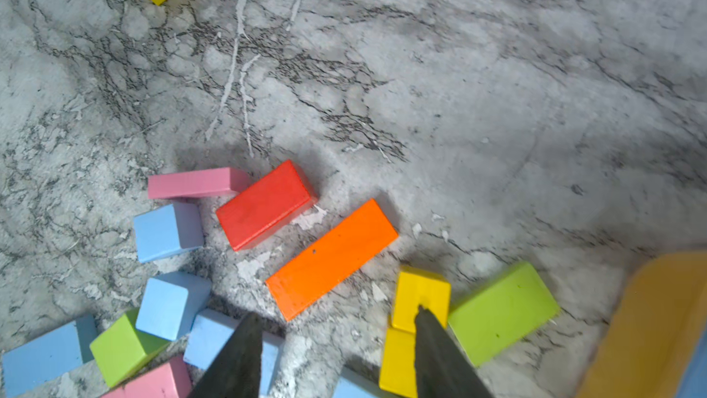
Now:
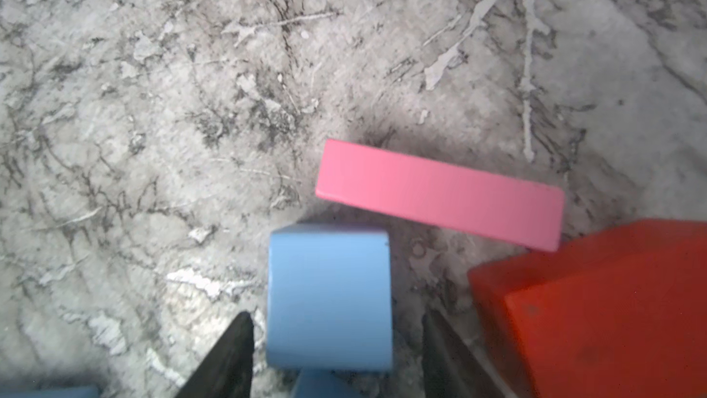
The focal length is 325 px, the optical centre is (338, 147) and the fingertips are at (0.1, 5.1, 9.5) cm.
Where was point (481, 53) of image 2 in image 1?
[226, 117]
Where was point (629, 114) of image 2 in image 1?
[288, 124]
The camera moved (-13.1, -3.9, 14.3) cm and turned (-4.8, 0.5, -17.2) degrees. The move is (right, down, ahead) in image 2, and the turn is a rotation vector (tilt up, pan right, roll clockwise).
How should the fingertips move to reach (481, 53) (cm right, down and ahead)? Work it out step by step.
Match in image 1: (226, 117)
Lens distortion: small
Without the rotation = (226, 117) rotated by (4.8, -0.5, 17.2) degrees = (239, 57)
Disparity in x = 239 - 481 = -242 px
Pixels from centre = 239 - 338 = -99 px
Depth = (focal length * move right - pixels from centre * move ahead) / disparity = (325 * (-13.1) - (-99) * 14.3) / (-242) = (-4257.5 - (-1415.7)) / (-242) = -2841.8 / (-242) = 11.7 cm
Right of the camera ≈ 5.2 cm
Down from the camera ≈ -3.2 cm
Offset = (right, down, depth) - fingertips = (5.2, -3.2, 11.7) - (0.1, 5.1, 9.5) = (5.1, -8.3, 2.2) cm
If I closed now, would that point be between the fingertips? no
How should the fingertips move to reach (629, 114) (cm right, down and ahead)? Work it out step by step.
Match in image 1: (288, 124)
Lens distortion: small
Without the rotation = (288, 124) rotated by (4.8, -0.5, 17.2) degrees = (298, 82)
Disparity in x = 298 - 629 = -331 px
Pixels from centre = 298 - 338 = -40 px
Depth = (focal length * move right - pixels from centre * move ahead) / disparity = (325 * (-13.1) - (-40) * 14.3) / (-331) = (-4257.5 - (-572)) / (-331) = -3685.5 / (-331) = 11.1 cm
Right of the camera = (x - centre x) * depth / focal length = (629 - 338) * 11.1 / 325 = 9.9 cm
Down from the camera = (y - centre y) * depth / focal length = (114 - 147) * 11.1 / 325 = -1.1 cm
Offset = (right, down, depth) - fingertips = (9.9, -1.1, 11.1) - (0.1, 5.1, 9.5) = (9.8, -6.2, 1.6) cm
If I closed now, would that point be between the fingertips? no
